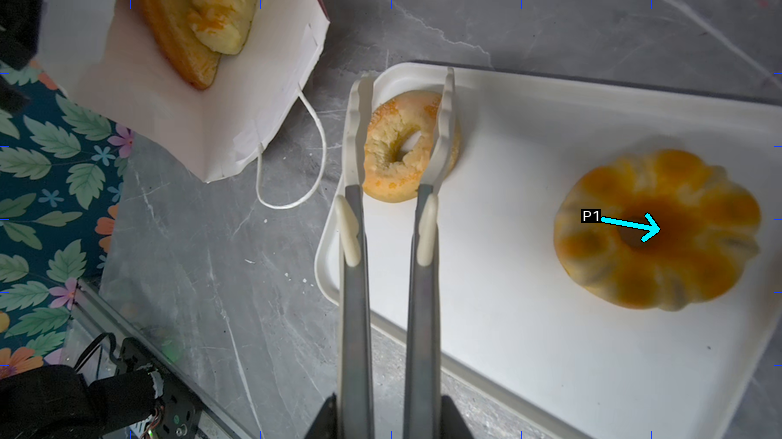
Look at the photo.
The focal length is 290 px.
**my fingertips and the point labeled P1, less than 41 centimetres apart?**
Yes

